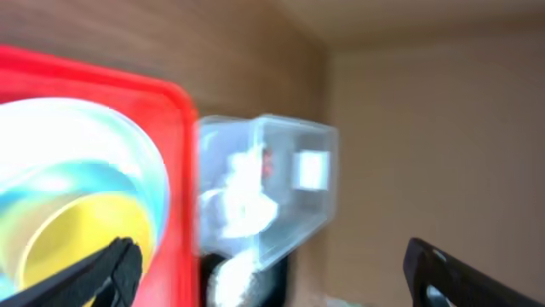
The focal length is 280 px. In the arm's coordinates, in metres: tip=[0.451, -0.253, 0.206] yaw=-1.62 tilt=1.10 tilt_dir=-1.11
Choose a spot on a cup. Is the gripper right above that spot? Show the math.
Cup: at (51, 247)
Going straight down, the gripper lands at: (87, 210)
Offset right in the picture ≈ -0.016 m
Offset up in the picture ≈ -0.017 m
Picture right, in the arm's axes = (cos(yaw), sin(yaw)) = (cos(-1.62), sin(-1.62)) = (-0.049, -0.999)
Picture up, in the arm's axes = (-sin(yaw), cos(yaw)) = (0.999, -0.049)
Move = offset right × picture right + offset up × picture up = -0.016 × (-0.049, -0.999) + (-0.017) × (0.999, -0.049) = (-0.016, 0.017) m
New position = tip + move = (0.451, -0.253) + (-0.016, 0.017) = (0.435, -0.236) m
Distance to move = √((-0.016)² + 0.017²) = 0.023 m
Lined up (within 0.02 m)? 0.023 ≥ 0.02, so no
